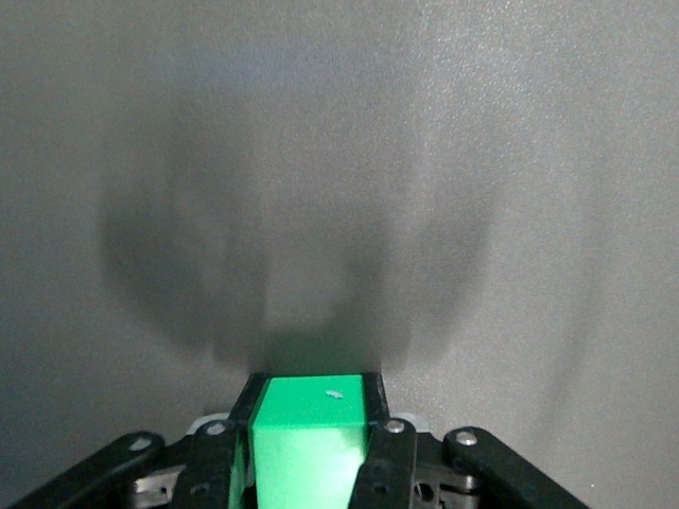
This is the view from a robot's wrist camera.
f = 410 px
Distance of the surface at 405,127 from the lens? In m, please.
The camera is separated from the surface at 405,127 by 0.139 meters.
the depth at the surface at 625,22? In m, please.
Along the camera's viewing axis, the surface at 625,22 is 0.130 meters out.
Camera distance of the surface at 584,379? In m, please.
The surface at 584,379 lies at roughly 0.151 meters from the camera.
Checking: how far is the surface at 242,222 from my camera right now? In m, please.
The surface at 242,222 sits 0.147 meters from the camera.
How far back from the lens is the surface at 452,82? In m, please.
The depth of the surface at 452,82 is 0.136 meters.
